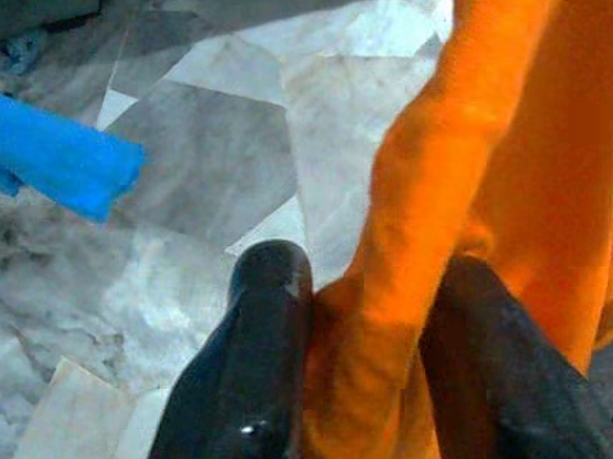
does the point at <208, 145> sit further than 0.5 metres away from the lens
Yes.
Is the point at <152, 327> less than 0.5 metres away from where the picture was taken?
No.
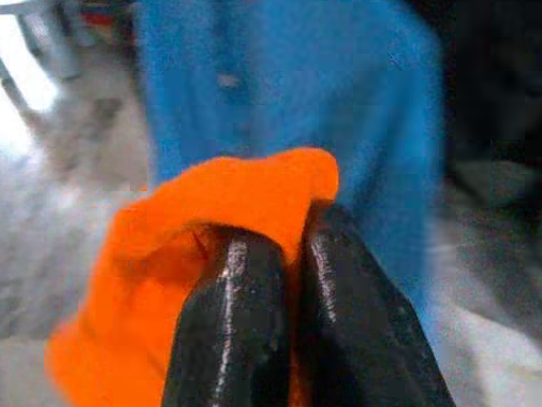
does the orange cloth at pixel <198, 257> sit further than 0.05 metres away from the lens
Yes.
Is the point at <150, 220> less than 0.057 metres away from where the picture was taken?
No.
